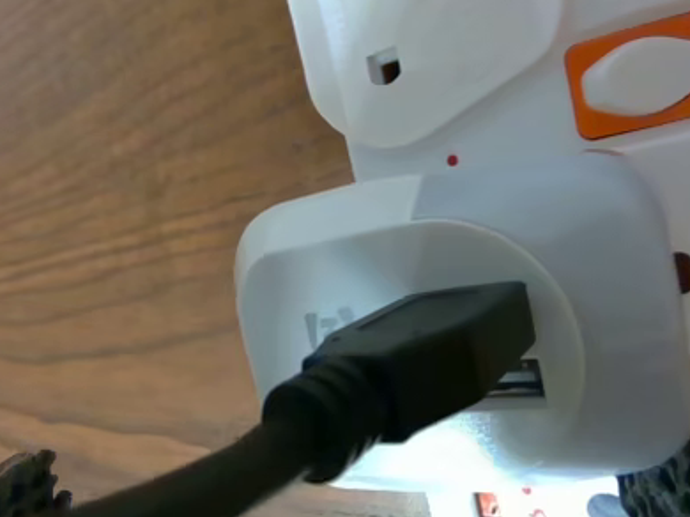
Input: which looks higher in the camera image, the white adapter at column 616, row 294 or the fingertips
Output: the white adapter at column 616, row 294
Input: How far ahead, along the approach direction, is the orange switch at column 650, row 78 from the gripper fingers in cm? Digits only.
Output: 2.1
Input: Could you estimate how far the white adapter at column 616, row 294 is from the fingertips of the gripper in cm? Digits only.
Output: 5.5
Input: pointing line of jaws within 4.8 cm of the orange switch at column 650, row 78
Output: nope
